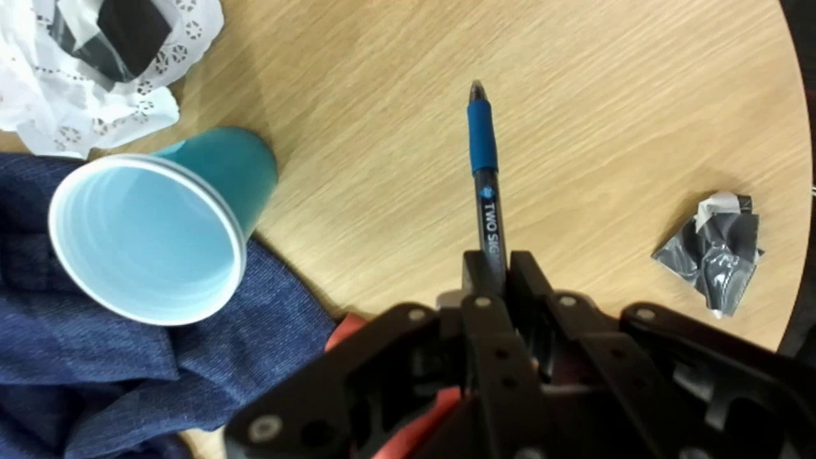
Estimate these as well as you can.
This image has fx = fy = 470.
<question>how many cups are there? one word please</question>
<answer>one</answer>
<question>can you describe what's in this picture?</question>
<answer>a black gripper is over a round wooden table with a blue pen, a teal paper cup lying on its side, dark blue denim fabric, a white lacy doily and some crumpled wrappers.</answer>
<question>Estimate the distance from the camera to the pen at (x=486, y=184). Report lengths in centimeters.</question>
<answer>17.2 centimetres</answer>
<question>Checking: how far is the crumpled wrapper at (x=714, y=252) from my camera right now? Report lengths in centimeters.</question>
<answer>33.4 centimetres</answer>
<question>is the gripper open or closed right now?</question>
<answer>looks closed, fingers together</answer>
<question>width of the crumpled wrapper at (x=714, y=252)? Report lengths in centimeters.</question>
<answer>6.6 centimetres</answer>
